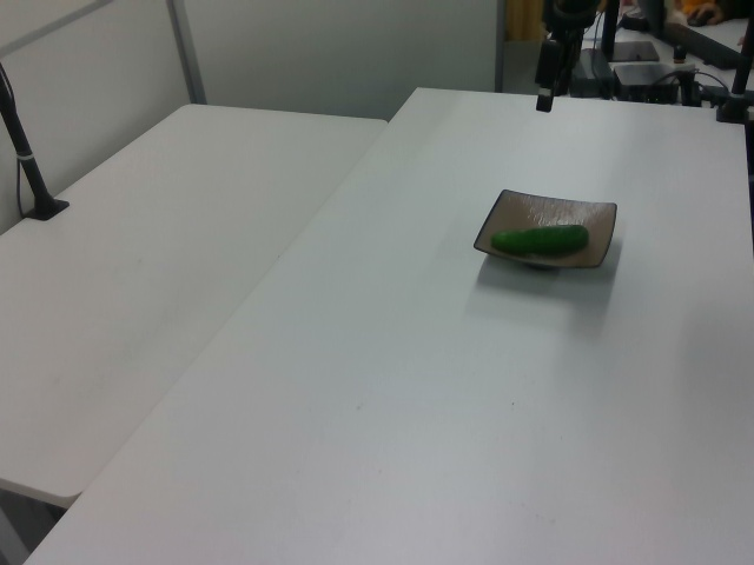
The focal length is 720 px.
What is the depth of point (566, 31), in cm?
99.4
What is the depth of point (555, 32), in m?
1.000
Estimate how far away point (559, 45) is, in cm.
98.0
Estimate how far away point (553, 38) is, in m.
1.004
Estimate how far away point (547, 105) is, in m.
1.037
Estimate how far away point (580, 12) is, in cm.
97.9
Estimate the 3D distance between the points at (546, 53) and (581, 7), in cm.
7.5
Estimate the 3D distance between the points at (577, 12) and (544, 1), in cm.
5.2
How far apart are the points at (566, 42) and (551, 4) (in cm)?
5.6
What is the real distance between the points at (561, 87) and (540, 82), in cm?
12.2
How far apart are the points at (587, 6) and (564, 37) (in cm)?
4.8
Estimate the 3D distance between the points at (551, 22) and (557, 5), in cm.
2.5
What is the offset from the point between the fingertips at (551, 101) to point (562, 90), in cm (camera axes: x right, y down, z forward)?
2.3, -2.5, 2.7
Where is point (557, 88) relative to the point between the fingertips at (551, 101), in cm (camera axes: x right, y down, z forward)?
1.6, -2.8, 3.0
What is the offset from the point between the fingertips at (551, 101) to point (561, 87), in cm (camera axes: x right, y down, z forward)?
2.1, -2.9, 2.7
